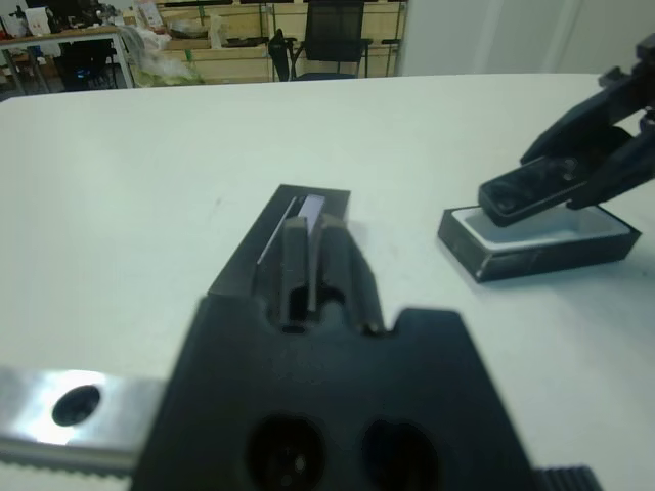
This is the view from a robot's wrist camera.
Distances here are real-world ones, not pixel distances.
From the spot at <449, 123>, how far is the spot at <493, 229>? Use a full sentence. The actual distance between the spot at <449, 123> and the spot at <493, 229> is close to 25.8 centimetres.
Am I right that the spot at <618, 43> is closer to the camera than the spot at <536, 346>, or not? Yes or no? no
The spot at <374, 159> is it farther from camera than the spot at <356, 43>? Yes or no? no
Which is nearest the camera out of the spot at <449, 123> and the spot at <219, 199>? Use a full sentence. Between the spot at <449, 123> and the spot at <219, 199>, the one that comes first in depth is the spot at <219, 199>.
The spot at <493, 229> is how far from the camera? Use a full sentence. The camera sees the spot at <493, 229> at a depth of 17.5 centimetres.
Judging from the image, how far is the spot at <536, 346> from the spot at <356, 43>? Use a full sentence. The spot at <536, 346> and the spot at <356, 43> are 204.1 centimetres apart.
